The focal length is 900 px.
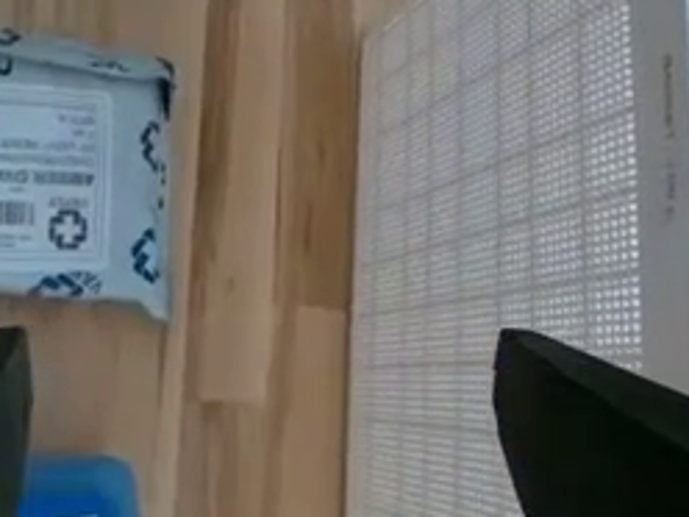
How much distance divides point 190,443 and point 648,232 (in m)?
0.22

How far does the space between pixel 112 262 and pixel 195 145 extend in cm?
9.2

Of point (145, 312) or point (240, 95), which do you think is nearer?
point (145, 312)

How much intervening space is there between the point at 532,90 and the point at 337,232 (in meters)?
0.15

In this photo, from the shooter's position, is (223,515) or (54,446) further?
(223,515)

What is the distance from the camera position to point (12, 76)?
34.4 cm

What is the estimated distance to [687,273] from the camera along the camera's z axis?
0.28 meters

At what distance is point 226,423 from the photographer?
1.398 ft

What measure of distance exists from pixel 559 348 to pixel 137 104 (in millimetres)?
299

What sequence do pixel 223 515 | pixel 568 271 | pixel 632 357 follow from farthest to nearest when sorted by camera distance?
pixel 223 515, pixel 568 271, pixel 632 357

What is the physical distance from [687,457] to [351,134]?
41.6cm

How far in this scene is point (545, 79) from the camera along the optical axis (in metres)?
0.35

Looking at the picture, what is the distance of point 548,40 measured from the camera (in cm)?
35.3

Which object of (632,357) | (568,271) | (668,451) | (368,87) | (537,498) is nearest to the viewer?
(668,451)

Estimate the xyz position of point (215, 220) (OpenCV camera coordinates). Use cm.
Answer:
(-6.4, -1.8, 43.6)

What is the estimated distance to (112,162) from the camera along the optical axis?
36.4 centimetres

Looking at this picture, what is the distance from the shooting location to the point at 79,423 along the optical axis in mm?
388

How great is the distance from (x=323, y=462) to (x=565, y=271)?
0.579 ft

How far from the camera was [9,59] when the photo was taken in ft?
1.13

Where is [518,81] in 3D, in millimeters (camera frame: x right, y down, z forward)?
(66, -69, 366)

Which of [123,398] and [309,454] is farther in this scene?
[309,454]

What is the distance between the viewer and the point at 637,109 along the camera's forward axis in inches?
12.11

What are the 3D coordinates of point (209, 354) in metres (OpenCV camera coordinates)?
(-0.065, 0.045, 0.426)
